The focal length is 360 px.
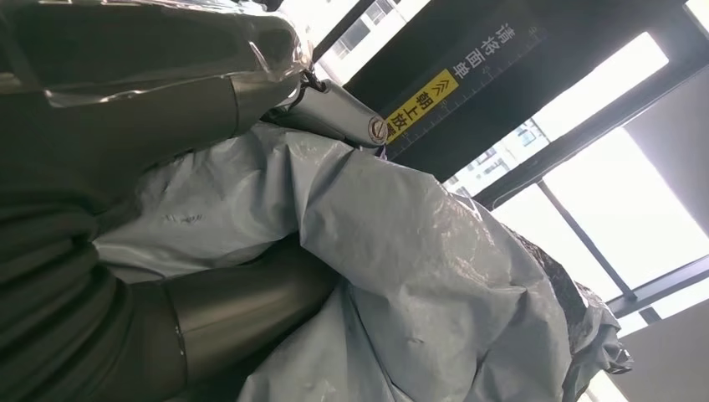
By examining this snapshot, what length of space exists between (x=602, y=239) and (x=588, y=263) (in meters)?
0.192

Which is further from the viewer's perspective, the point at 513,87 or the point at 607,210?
the point at 607,210

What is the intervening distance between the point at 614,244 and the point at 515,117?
266.0cm

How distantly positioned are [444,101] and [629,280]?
9.316 ft

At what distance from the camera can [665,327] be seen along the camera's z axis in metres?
2.337

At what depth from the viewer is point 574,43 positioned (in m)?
0.324

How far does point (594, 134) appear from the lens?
224.6cm

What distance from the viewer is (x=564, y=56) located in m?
0.328

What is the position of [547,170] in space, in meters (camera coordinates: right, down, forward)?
(1.294, -0.226, 2.414)

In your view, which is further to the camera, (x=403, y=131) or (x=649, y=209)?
(x=649, y=209)

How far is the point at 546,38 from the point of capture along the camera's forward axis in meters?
0.328

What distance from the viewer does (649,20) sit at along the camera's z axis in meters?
0.305

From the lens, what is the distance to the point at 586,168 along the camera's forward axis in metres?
2.368

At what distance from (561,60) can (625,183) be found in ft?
8.272

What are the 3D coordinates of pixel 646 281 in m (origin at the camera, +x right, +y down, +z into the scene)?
(1.990, 0.527, 2.434)

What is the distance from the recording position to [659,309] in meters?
2.375

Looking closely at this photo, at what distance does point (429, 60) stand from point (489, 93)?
0.067 meters

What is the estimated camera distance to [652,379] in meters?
2.373

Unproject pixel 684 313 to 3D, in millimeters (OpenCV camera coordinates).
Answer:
(2110, 698, 2290)

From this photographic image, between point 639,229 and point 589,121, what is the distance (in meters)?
0.797

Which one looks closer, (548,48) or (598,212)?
(548,48)
